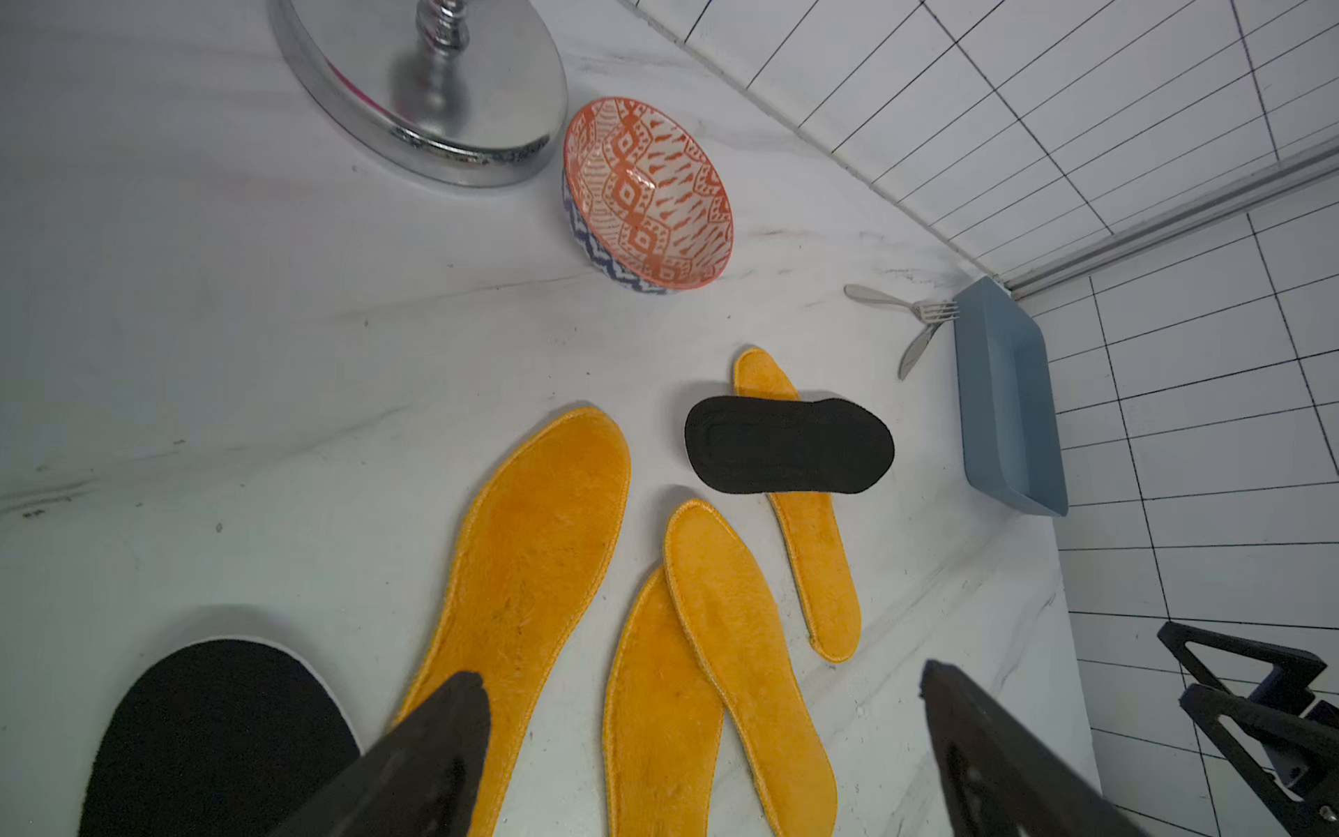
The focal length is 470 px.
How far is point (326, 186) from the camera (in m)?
0.23
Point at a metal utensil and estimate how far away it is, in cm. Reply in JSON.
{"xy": [932, 309], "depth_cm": 58.6}
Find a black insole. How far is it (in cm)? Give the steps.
Position in the image: (764, 446)
Endpoints: (789, 401), (789, 491)
Apparent size = 491 − 401 = 90 px
Real size ≈ 6.8 cm
Distance = focal length × real size ÷ apparent size = 470 × 6.8 ÷ 90 = 35.5 cm
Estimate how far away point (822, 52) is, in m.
0.44
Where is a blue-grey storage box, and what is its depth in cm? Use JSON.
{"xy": [992, 451], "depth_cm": 53.1}
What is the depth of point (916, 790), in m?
0.40
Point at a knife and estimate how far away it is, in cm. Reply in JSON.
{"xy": [913, 353], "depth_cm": 54.3}
